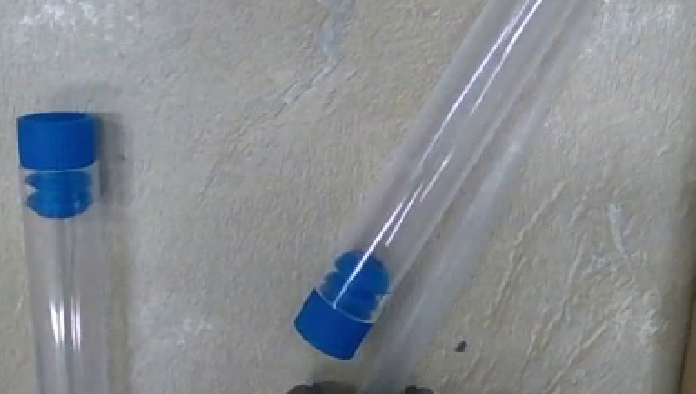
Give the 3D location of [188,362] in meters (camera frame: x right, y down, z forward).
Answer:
(-0.031, 0.032, 0.154)

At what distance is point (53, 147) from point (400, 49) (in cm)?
6.1

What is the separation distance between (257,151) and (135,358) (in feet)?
0.16

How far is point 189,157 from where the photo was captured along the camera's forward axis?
0.14 meters

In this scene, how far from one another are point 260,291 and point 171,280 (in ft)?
0.06

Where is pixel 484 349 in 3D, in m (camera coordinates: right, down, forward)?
(0.026, 0.029, 0.149)

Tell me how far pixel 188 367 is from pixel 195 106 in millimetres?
51

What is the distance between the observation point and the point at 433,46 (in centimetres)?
13.7

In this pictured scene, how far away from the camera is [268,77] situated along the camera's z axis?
0.14 m

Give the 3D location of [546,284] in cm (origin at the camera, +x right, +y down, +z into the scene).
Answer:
(3.7, 1.6, 14.6)

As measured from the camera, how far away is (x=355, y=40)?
0.452 ft

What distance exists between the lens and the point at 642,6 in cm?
13.4

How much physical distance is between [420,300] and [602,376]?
0.04 m

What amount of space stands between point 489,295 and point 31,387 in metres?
0.09

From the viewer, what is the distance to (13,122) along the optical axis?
145 mm

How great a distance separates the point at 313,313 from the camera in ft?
0.46

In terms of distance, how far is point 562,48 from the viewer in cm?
13.6

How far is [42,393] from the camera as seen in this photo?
15.6 cm
